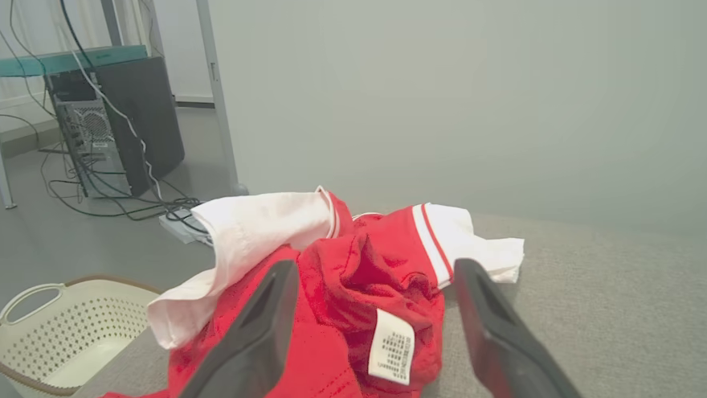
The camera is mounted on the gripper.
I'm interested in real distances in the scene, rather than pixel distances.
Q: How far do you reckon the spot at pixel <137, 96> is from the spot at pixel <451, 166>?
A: 118.2 cm.
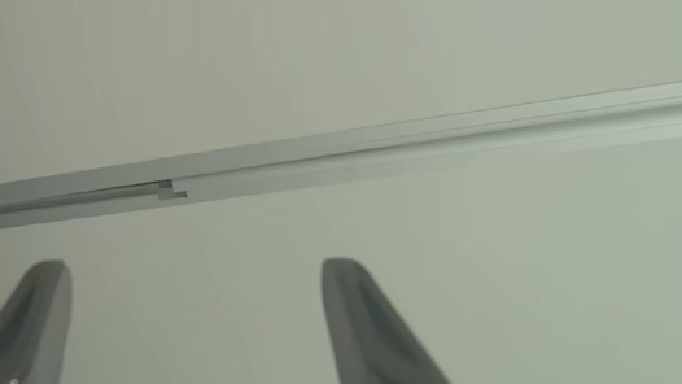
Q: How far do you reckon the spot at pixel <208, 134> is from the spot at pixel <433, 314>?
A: 42.3 cm.
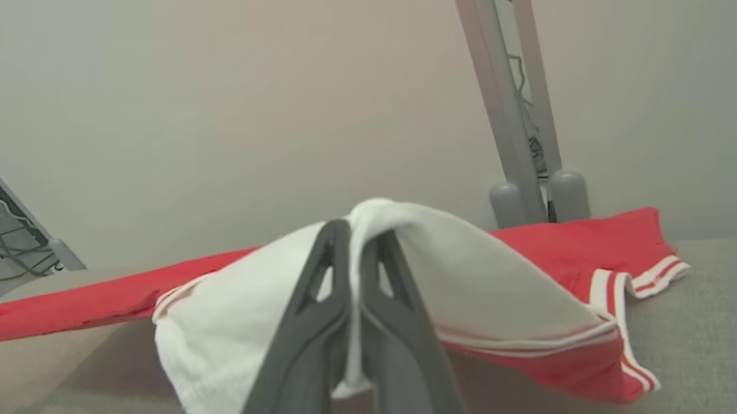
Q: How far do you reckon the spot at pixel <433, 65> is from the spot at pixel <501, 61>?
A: 7.3 cm.
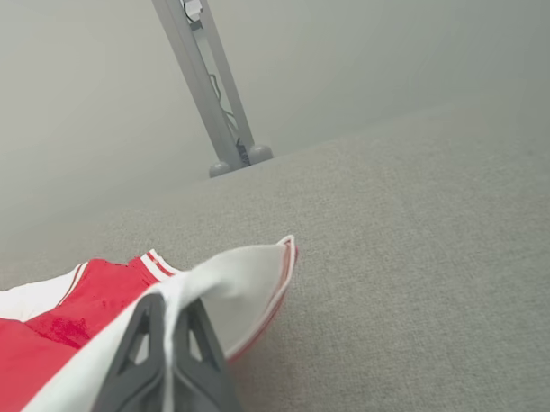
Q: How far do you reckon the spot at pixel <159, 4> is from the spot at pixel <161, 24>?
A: 2.7 cm.
